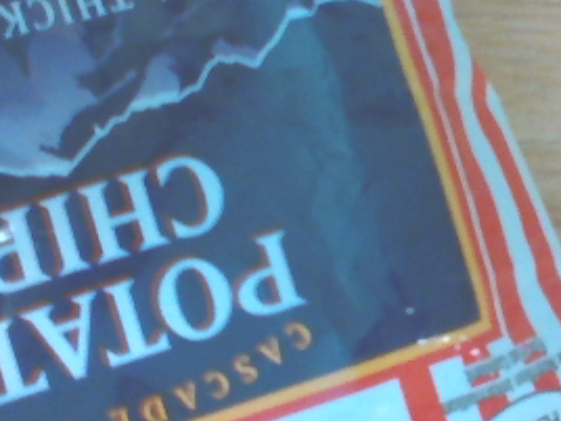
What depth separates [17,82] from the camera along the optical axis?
14.8 centimetres

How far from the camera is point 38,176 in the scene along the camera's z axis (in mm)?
147

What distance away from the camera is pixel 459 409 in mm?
146

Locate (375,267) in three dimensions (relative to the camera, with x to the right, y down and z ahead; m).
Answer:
(0.011, 0.007, 0.146)

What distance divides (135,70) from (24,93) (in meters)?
0.01

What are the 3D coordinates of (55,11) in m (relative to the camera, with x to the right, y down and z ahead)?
(-0.026, -0.023, 0.148)

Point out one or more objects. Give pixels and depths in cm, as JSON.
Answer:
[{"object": "chip bag", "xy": [130, 208], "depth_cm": 14.6}]

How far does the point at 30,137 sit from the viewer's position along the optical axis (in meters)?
0.15

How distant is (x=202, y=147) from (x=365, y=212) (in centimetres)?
2.0

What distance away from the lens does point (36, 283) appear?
0.14 metres

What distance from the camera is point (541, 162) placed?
7.81 inches

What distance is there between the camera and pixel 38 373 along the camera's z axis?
0.474 ft

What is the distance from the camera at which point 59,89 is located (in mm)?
147
